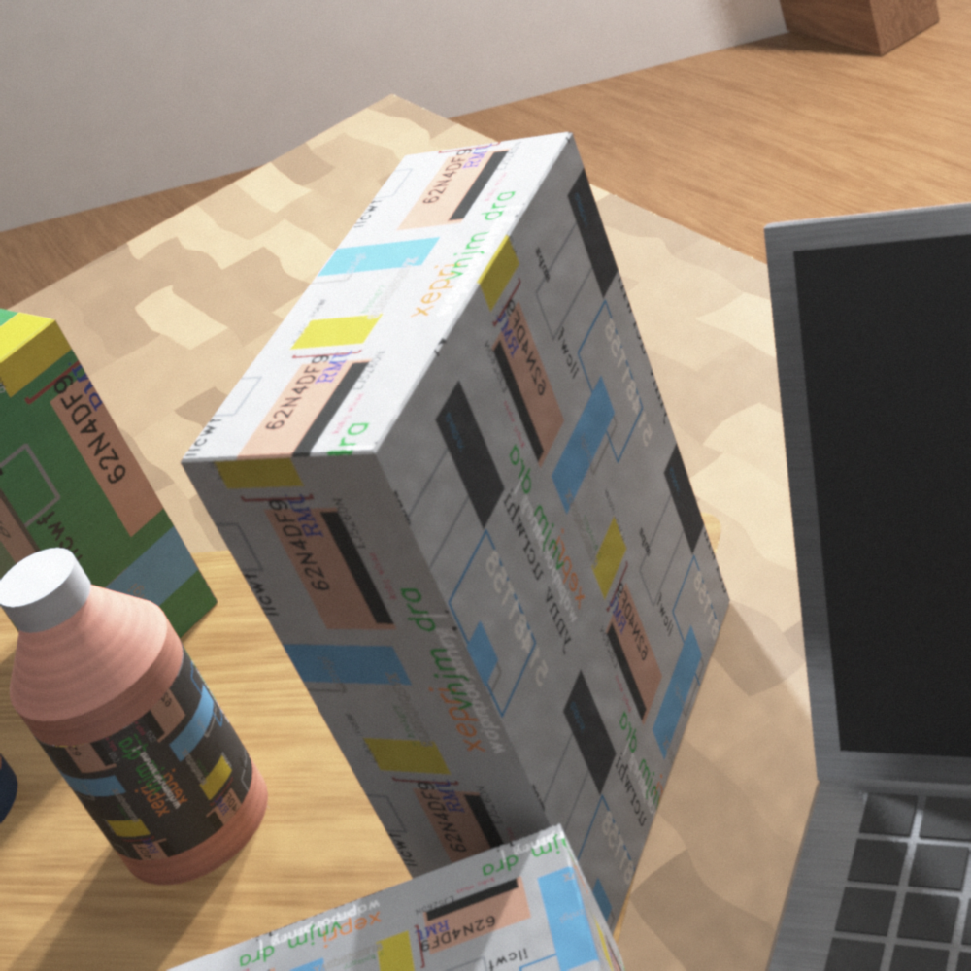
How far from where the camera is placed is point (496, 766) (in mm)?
497

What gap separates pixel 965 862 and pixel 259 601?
230 millimetres

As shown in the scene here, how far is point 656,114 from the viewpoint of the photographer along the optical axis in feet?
8.89

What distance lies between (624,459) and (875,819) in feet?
0.47

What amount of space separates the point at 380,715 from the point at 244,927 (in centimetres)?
15.0

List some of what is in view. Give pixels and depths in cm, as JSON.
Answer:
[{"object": "box", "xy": [476, 516], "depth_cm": 47.1}]

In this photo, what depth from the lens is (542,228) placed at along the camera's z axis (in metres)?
0.52

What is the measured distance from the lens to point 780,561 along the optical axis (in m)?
0.66

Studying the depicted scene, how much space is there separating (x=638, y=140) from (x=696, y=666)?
2.14 meters

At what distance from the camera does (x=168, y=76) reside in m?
3.02

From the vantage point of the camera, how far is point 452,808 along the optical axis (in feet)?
1.71

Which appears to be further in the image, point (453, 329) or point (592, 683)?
point (592, 683)

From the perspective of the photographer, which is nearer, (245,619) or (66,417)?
(66,417)

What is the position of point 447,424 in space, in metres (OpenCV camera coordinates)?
(-0.011, -0.017, 0.458)

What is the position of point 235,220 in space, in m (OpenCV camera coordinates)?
(-0.169, -0.179, 1.117)

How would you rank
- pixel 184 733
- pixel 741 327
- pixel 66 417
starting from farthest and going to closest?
pixel 741 327 > pixel 66 417 > pixel 184 733

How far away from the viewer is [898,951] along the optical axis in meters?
0.49

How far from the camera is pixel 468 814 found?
0.52 meters
